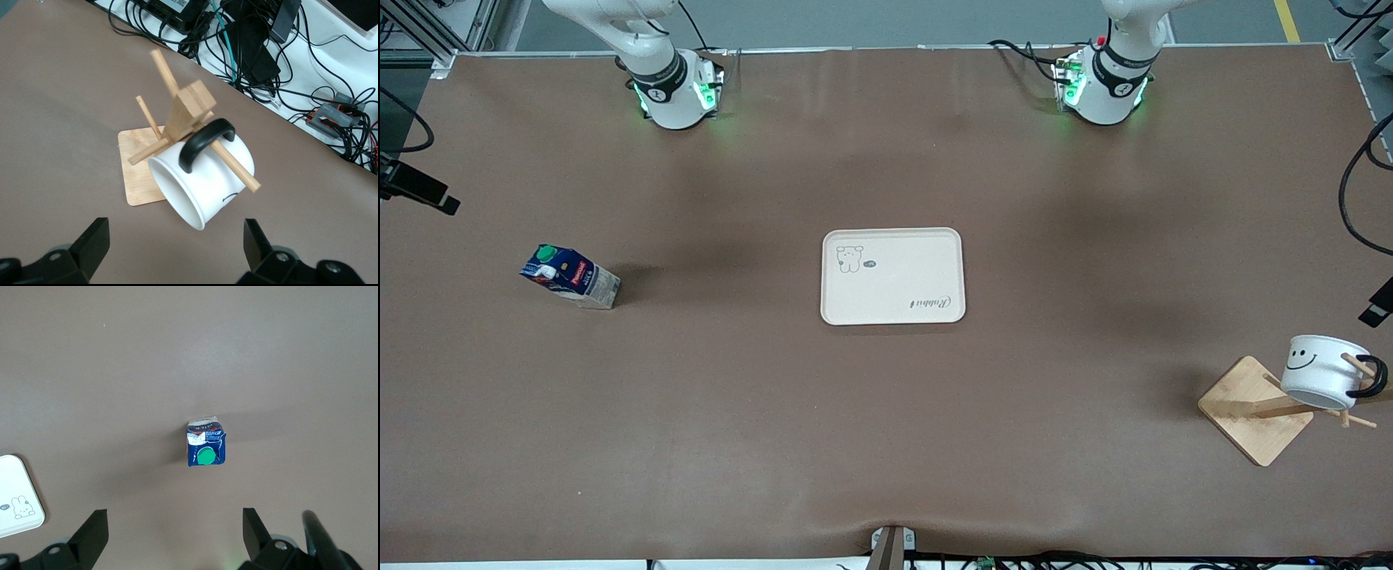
Question: Nearer to camera: the spot at (312, 199), or the cup seen at (204, 178)? Return JSON.
Answer: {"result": "cup seen at (204, 178)"}

Question: Is the gap between the camera and the spot at (339, 49) smaller than 100 centimeters? Return JSON.
Answer: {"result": true}

Question: Am I right that the spot at (99, 243) is closer to the camera than the spot at (246, 151), or not? Return JSON.
Answer: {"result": true}

Question: Give the depth of the spot at (337, 57) relative to the camera. Answer in centimeters. Round it. Return JSON.
Answer: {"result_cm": 71}

Question: What's the distance to the spot at (255, 49) from the camera position (centimeters)? Round it. Return JSON.
Answer: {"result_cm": 61}

Question: Estimate depth: the spot at (142, 20). Answer in centimeters. Round it. Return JSON.
Answer: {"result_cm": 59}

Question: Estimate the true distance between the cup seen at (204, 178) and the spot at (142, 20). Answer in centimeters. Round it. Return JSON.
Answer: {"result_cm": 53}

